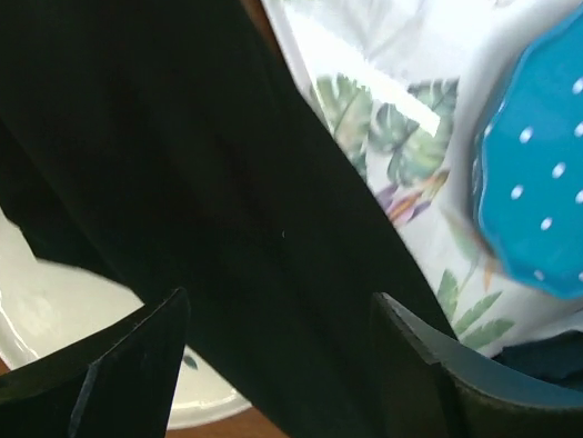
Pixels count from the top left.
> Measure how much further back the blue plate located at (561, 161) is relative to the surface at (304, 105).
approx. 3.8 centimeters
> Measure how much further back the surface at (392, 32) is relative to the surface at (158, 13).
approx. 3.8 centimeters
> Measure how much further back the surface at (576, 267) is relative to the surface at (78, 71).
approx. 10.2 centimeters
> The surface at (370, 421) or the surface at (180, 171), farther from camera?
the surface at (370, 421)
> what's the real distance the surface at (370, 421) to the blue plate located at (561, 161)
approx. 21.9 centimeters
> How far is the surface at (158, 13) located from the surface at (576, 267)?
approx. 31.4 centimeters
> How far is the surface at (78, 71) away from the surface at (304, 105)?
approx. 11.3 centimeters
